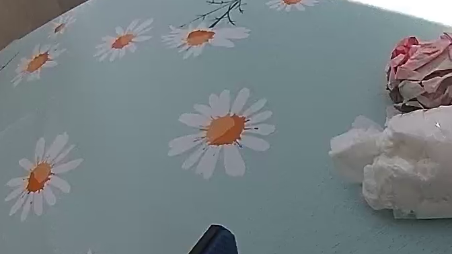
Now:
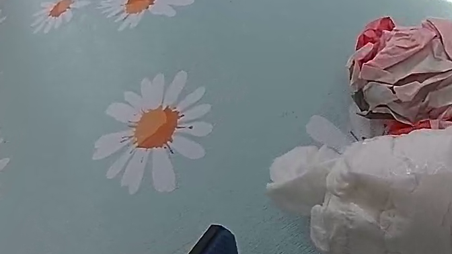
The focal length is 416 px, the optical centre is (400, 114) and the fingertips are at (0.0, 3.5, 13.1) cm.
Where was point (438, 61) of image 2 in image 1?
out of view
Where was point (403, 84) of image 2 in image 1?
[428, 79]
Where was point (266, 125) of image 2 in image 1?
[320, 123]
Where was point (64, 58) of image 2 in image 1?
[130, 80]
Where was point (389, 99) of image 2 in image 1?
[418, 92]
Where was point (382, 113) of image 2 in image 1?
[413, 106]
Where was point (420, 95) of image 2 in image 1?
[441, 87]
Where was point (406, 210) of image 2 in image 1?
[437, 156]
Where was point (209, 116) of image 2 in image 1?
[271, 119]
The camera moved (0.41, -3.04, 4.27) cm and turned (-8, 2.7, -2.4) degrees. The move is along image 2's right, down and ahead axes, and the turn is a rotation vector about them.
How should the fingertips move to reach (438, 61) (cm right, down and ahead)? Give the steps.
Same point in image 1: out of view, so can't triangulate
Depth: about 13.7 cm
Right of the camera = (x - centre x) * depth / focal length = (438 - 400) * 13.7 / 416 = 1.3 cm
Down from the camera = (y - centre y) * depth / focal length = (61 - 114) * 13.7 / 416 = -1.7 cm
Offset = (right, down, depth) - fingertips = (1.3, -1.7, 13.7) - (0.0, 3.5, 13.1) = (1.3, -5.2, 0.6) cm
Between the fingers? no
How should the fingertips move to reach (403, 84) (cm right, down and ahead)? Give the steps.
Same point in image 1: (428, 79)
Lens distortion: small
With the camera's turn undone = (428, 79) rotated by (8, -2.7, 2.4) degrees = (411, 20)
Shift in y = 20 - 84 = -64 px
Pixels from centre = 20 - 114 = -94 px
Depth = (focal length * move down - pixels from centre * move ahead) / shift = (416 * (-3.04) - (-94) * 4.27) / (-64) = (-1264.64 - (-401.38)) / (-64) = -863.26 / (-64) = 13.5 cm
Right of the camera = (x - centre x) * depth / focal length = (403 - 400) * 13.5 / 416 = 0.1 cm
Down from the camera = (y - centre y) * depth / focal length = (84 - 114) * 13.5 / 416 = -1.0 cm
Offset = (right, down, depth) - fingertips = (0.1, -1.0, 13.5) - (0.0, 3.5, 13.1) = (0.1, -4.5, 0.4) cm
Between the fingers? no
